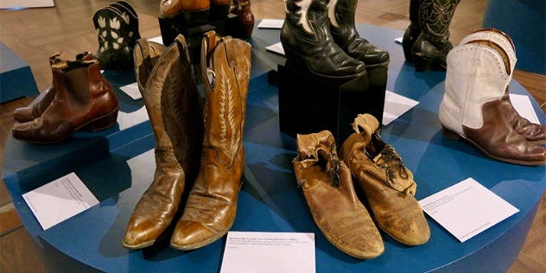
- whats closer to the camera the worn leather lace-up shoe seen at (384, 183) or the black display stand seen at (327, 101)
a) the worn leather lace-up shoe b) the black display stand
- a)
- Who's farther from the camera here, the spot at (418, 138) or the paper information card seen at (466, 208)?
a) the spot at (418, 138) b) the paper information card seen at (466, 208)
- a)
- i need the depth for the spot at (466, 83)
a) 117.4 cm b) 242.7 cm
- a)
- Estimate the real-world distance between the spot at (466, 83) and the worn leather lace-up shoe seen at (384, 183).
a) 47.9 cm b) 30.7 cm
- b)
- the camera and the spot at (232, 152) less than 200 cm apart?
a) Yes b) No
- a)
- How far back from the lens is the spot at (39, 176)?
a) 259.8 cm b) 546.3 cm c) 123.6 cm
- c)
